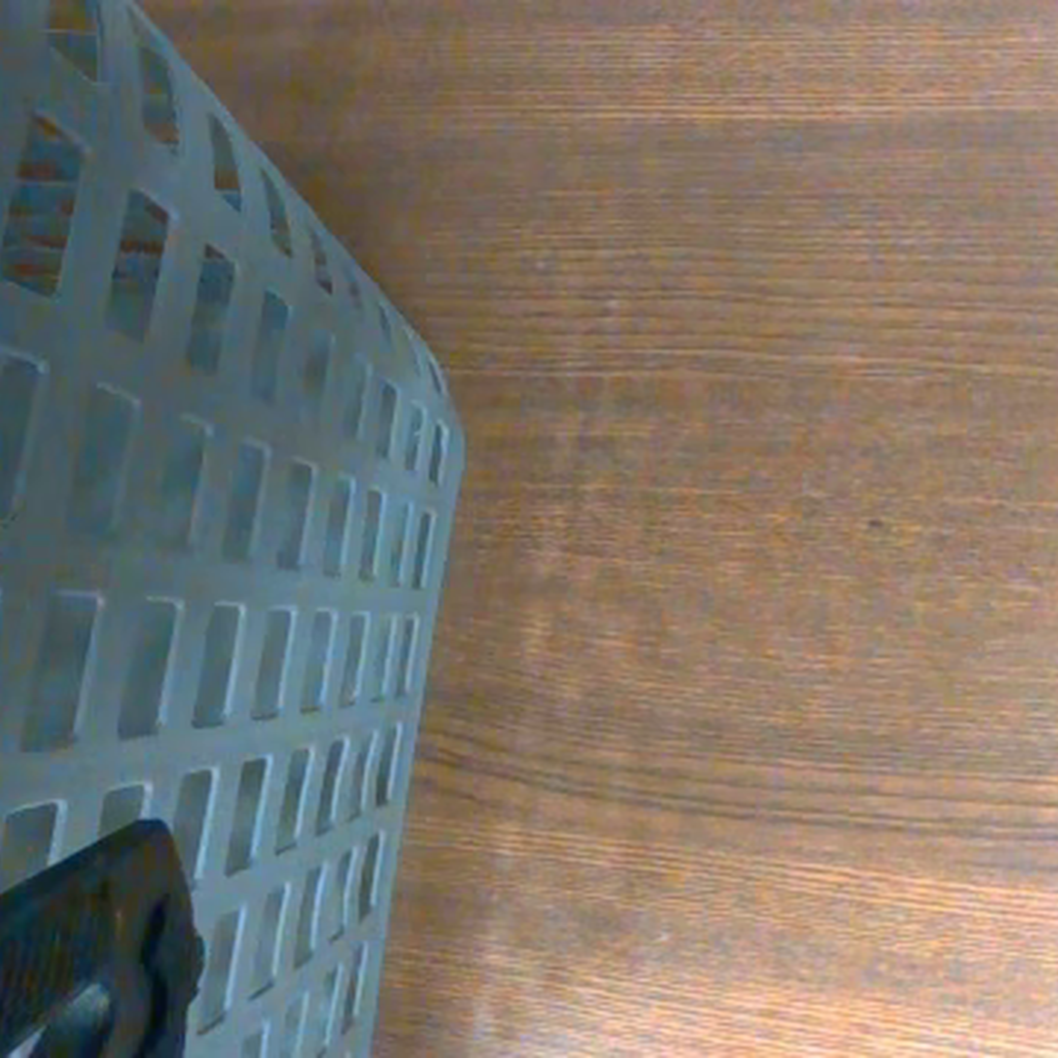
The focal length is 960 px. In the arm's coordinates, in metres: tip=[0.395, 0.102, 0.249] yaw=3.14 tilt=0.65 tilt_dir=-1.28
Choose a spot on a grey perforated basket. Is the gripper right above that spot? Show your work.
Grey perforated basket: at (110, 606)
Going straight down, the gripper lands at: (814, 738)
Gap right in the picture ≈ -0.115 m
Gap up in the picture ≈ 0.031 m
Picture right, in the arm's axes = (cos(yaw), sin(yaw)) = (cos(3.14), sin(3.14)) = (-1.000, 0.002)
Picture up, in the arm's axes = (-sin(yaw), cos(yaw)) = (-0.002, -1.000)
Move = gap right · picture right + gap up · picture up = -0.115 · (-1.000, 0.002) + 0.031 · (-0.002, -1.000) = (0.115, -0.031) m
Goal = tip + move = (0.395, 0.102) + (0.115, -0.031) = (0.510, 0.071) m
Length of the move = √(0.115² + (-0.031)²) = 0.119 m
Lined up (within 0.02 m)? 0.119 ≥ 0.02, so no
